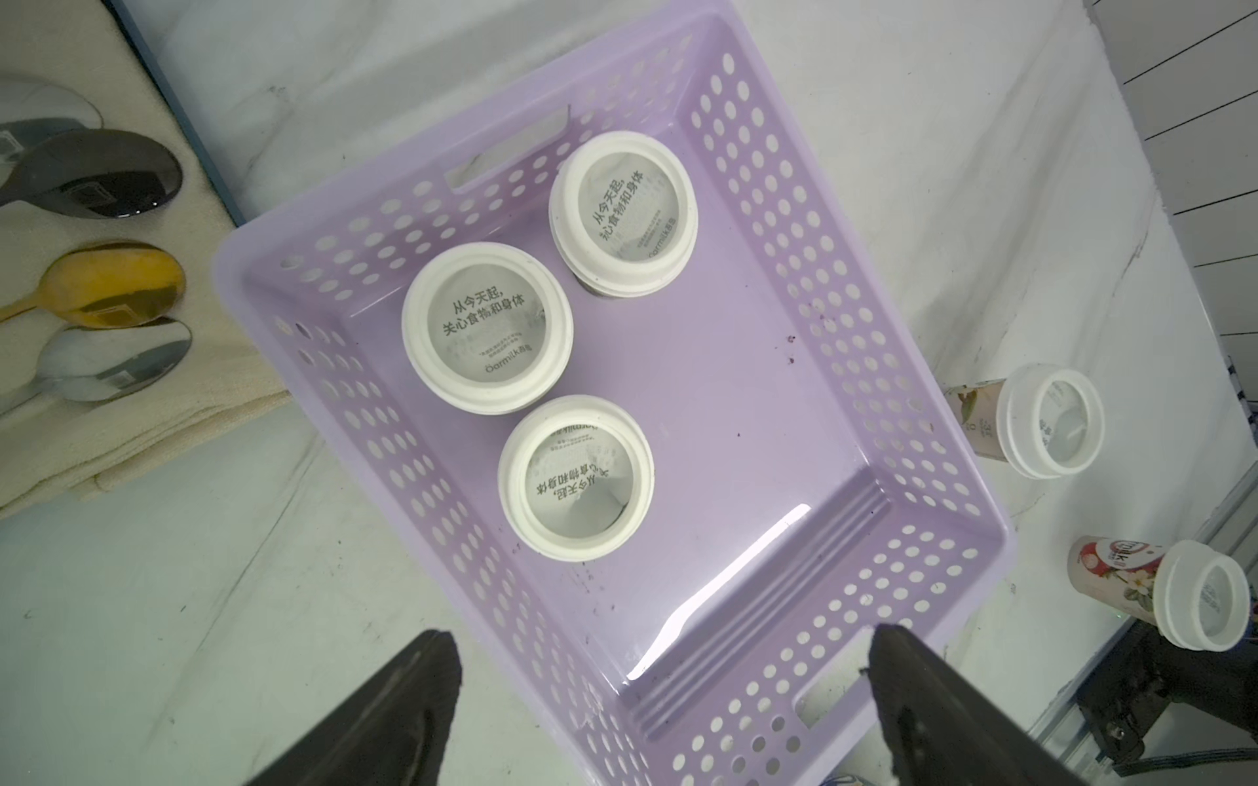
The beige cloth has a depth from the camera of 19.3 cm.
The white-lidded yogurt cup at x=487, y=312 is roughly 7.1 cm across.
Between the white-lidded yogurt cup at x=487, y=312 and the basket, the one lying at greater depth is the basket.
